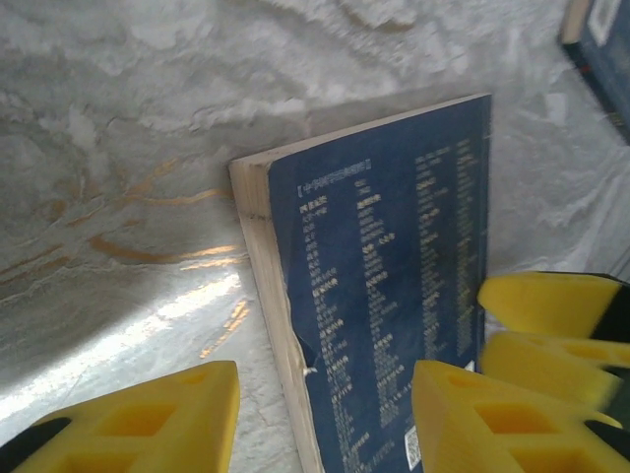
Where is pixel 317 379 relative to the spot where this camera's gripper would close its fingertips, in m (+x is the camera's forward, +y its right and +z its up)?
(0.045, -0.002, -0.016)

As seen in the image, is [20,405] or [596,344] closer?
[20,405]

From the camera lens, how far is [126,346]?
109 mm

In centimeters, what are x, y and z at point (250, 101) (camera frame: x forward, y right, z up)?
(11.5, -2.1, 4.1)

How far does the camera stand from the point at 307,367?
0.13m

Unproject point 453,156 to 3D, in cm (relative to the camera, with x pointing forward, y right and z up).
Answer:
(16.2, 5.6, 3.4)

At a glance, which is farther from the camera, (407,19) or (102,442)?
(407,19)

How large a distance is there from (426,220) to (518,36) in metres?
0.12

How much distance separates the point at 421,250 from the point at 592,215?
9.66 inches

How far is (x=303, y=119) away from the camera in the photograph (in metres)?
0.13

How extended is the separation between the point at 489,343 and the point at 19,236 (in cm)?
14.2

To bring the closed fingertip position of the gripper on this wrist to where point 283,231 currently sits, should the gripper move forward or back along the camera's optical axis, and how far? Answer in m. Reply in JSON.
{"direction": "forward", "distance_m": 0.019}

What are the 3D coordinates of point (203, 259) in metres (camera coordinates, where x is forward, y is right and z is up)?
(0.117, -0.035, -0.007)

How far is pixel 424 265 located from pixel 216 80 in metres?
0.11

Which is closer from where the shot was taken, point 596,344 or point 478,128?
point 596,344

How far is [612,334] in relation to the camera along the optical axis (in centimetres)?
18.9

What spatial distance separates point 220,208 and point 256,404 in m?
0.08

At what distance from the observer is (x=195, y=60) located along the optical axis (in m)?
0.10

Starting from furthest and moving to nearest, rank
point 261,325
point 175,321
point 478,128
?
point 478,128 > point 261,325 > point 175,321

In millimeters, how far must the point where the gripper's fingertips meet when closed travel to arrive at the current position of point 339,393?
61

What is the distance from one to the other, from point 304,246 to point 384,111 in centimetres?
6.7

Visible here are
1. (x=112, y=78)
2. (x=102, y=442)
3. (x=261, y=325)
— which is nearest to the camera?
(x=102, y=442)

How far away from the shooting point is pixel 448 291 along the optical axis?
18.6 centimetres

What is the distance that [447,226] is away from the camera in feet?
0.56

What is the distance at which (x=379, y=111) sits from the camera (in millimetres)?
148

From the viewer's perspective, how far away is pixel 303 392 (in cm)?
13.7

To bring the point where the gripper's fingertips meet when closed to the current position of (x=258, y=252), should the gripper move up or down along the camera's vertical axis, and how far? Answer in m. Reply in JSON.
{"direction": "up", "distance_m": 0.030}
